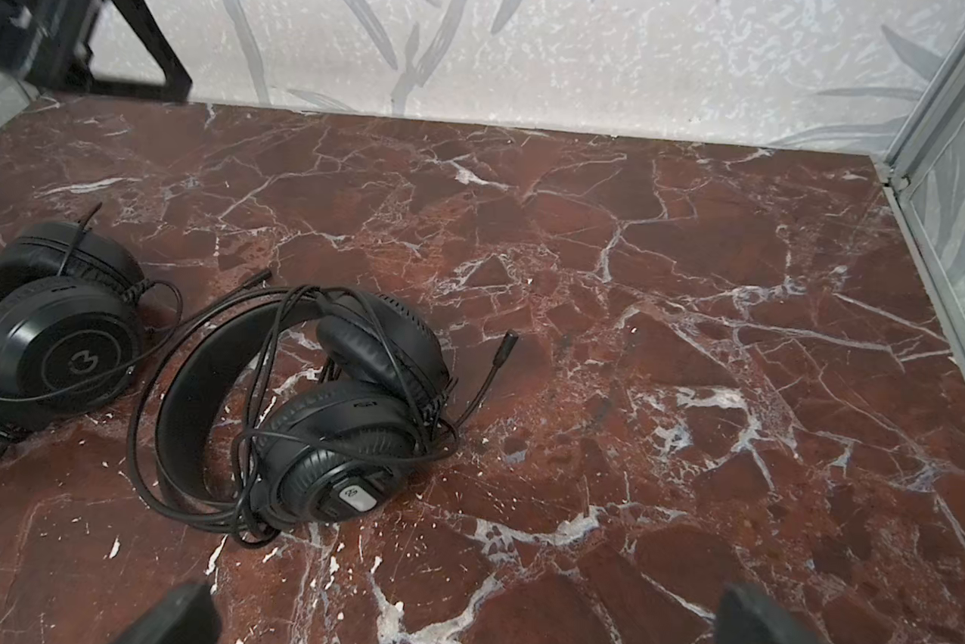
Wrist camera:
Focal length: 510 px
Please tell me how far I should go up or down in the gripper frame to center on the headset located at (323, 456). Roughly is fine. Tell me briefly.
It's 11 centimeters down.
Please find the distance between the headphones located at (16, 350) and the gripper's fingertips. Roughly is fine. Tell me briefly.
40 centimeters.
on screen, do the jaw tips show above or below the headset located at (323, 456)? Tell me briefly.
The jaw tips appear below the headset located at (323, 456) in the image.
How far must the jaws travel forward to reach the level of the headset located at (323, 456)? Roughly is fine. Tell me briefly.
It's 17 centimeters.
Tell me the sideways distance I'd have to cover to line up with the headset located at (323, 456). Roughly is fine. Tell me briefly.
Looks like 7 centimeters left.
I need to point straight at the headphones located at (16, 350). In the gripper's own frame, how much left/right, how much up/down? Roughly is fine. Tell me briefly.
Move the gripper 30 centimeters left and 9 centimeters down.
